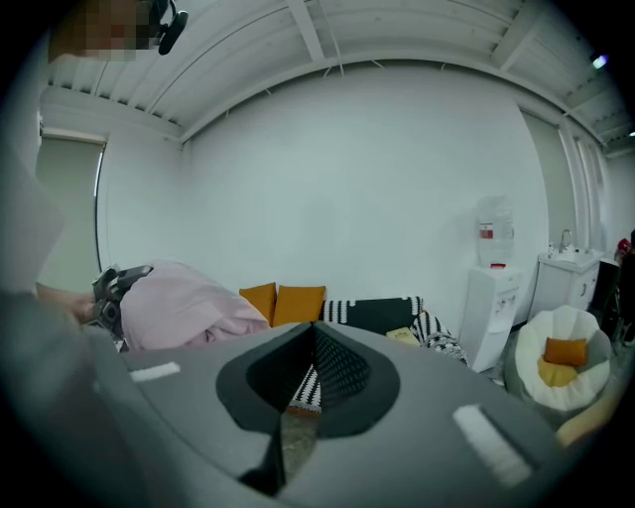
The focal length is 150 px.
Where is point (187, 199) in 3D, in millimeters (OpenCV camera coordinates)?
(-1869, -738, 1729)

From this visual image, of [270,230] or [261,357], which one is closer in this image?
[261,357]

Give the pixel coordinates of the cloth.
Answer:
[180,303]

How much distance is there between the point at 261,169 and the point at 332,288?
1.394m

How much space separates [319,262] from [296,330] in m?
1.227

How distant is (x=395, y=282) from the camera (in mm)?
1158

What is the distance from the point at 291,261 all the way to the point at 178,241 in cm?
178.1

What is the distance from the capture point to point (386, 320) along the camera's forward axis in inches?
43.20

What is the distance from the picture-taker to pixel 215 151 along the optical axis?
1.565m

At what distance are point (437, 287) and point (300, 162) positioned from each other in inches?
65.89

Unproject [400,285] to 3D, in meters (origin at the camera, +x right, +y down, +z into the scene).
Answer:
(0.716, 0.293, 1.147)

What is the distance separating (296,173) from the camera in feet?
4.336

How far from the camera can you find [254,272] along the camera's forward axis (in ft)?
4.864

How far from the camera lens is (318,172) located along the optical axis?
1.268m

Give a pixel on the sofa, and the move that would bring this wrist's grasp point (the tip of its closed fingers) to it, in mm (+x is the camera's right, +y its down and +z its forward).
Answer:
(382, 313), offset (565, 467, 1025)

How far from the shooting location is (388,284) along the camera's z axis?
3.852 ft

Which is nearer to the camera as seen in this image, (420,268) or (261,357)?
(261,357)

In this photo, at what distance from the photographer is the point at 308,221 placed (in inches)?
52.27
